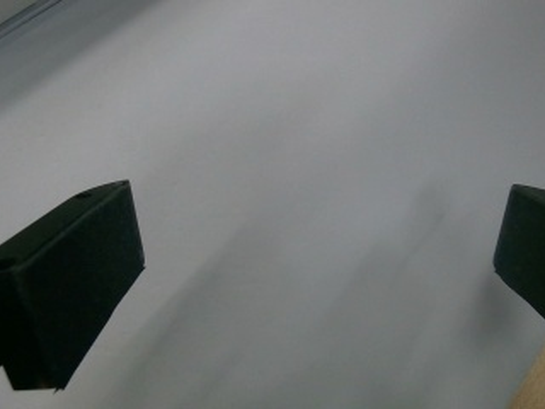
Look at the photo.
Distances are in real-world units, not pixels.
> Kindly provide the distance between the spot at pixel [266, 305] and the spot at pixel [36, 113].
Around 5.0 in, point to point.
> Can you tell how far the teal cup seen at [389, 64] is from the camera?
I can't answer that: there isn't a teal cup in the photo.
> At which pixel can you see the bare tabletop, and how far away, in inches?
[315, 154], 5.4 in
